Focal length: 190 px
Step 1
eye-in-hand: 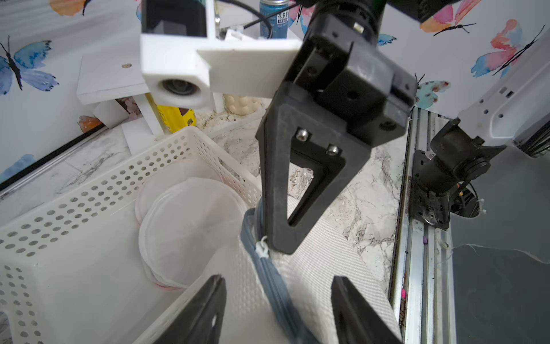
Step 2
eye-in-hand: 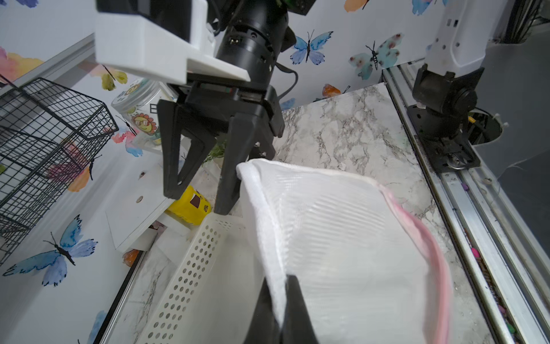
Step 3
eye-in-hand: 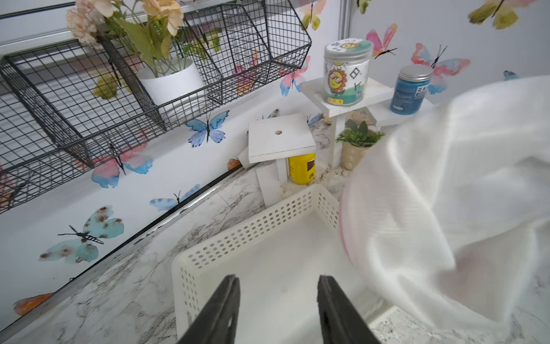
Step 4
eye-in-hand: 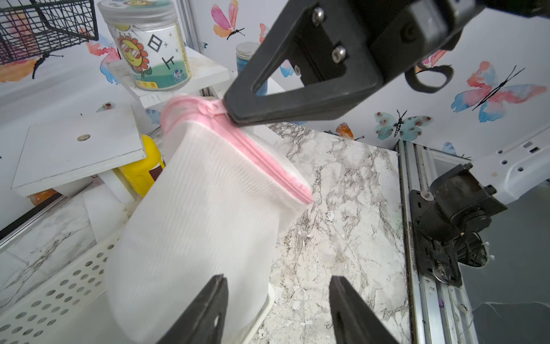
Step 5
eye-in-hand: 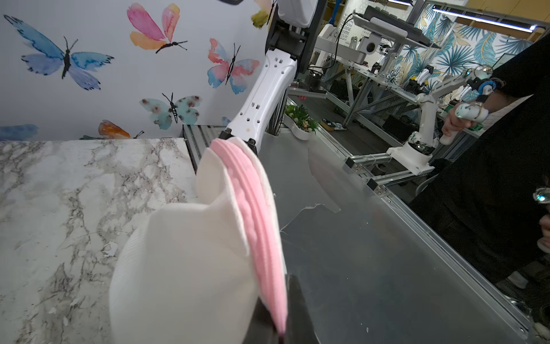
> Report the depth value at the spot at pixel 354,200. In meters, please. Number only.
0.580
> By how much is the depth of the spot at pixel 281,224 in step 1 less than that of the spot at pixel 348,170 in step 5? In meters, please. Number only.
0.593
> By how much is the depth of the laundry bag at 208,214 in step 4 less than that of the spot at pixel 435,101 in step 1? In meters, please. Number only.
0.501
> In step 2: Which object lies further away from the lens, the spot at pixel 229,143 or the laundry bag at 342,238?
spot at pixel 229,143
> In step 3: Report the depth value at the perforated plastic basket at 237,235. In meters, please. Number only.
0.406
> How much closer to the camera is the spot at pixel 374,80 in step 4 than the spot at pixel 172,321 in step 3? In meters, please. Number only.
0.269
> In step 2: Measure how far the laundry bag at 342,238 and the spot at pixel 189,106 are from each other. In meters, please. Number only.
0.151
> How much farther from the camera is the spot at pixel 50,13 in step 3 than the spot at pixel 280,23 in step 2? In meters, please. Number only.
0.102
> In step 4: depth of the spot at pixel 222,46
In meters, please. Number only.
0.633
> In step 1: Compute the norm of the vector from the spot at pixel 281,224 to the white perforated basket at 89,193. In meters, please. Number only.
0.373
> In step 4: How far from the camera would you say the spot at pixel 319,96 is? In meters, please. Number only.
0.099
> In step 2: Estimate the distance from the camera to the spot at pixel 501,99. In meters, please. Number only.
0.428
